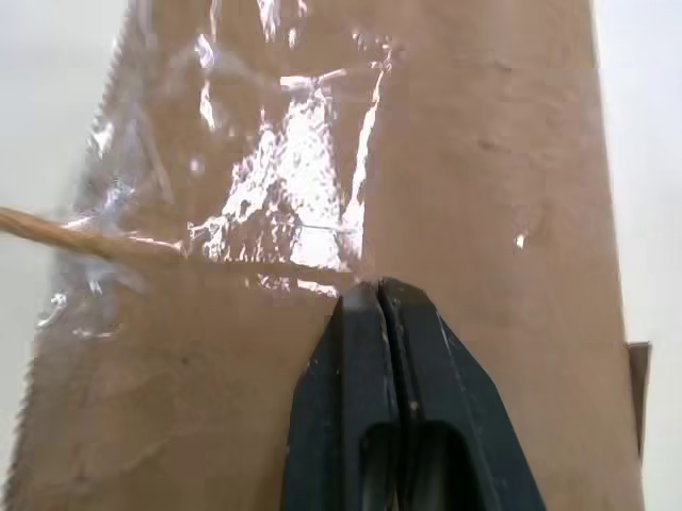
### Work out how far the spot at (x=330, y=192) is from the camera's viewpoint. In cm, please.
11

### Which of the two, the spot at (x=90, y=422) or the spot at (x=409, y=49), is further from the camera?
spot at (x=409, y=49)

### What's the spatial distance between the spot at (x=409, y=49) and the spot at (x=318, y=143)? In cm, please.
4

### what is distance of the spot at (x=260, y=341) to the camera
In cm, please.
9

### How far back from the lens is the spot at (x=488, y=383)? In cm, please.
7

